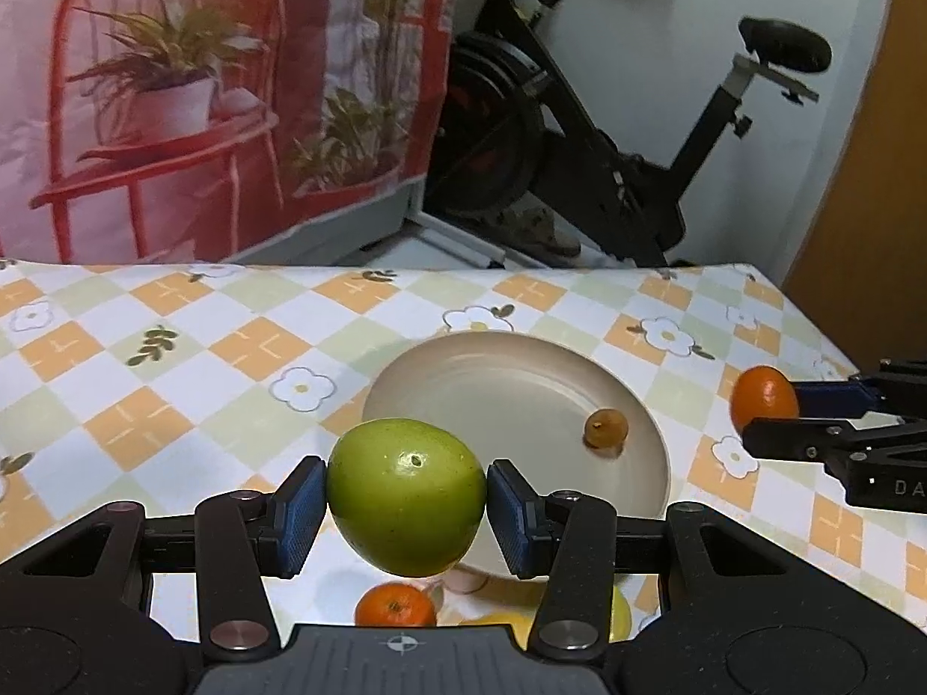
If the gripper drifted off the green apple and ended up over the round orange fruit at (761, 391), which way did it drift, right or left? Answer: right
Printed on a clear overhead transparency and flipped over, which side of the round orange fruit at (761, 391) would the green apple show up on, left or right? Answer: right
